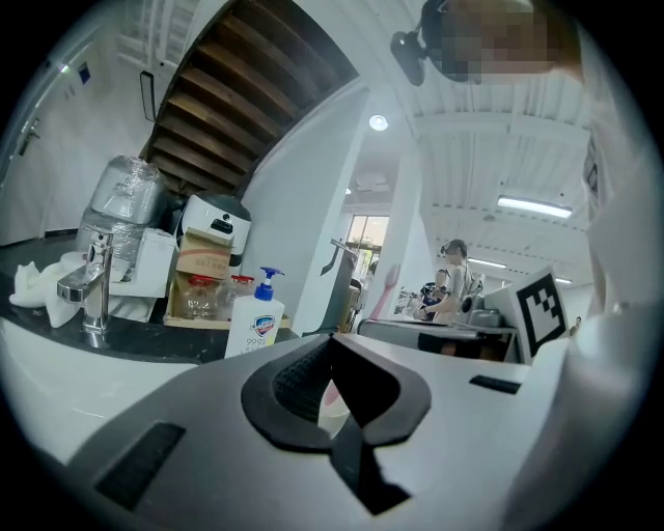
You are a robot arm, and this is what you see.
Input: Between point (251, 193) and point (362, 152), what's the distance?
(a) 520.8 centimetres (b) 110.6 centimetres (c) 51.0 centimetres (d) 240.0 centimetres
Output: d
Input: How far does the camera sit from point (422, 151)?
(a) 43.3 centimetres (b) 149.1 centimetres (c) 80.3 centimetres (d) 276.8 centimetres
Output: b
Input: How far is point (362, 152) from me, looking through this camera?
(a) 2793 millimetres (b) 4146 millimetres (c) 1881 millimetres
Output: a
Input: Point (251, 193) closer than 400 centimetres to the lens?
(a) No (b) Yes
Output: b
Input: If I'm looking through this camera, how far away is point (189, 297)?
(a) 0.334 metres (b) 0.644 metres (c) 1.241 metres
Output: b
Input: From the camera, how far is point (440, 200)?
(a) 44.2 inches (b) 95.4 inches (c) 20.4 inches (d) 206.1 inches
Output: b
